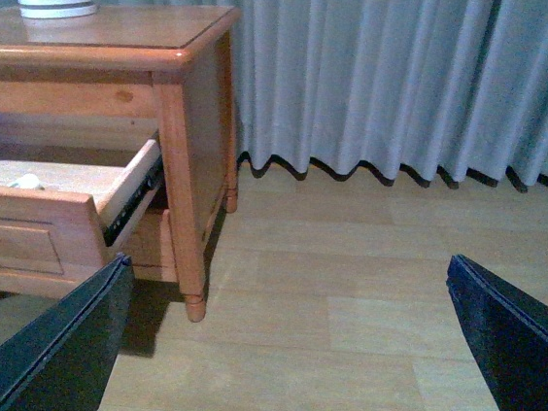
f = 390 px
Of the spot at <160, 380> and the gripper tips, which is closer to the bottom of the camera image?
the spot at <160, 380>
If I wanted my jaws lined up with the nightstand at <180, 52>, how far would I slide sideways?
9.5 centimeters left
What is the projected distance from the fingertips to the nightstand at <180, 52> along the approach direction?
37.2 centimeters
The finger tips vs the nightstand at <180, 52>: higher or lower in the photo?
lower
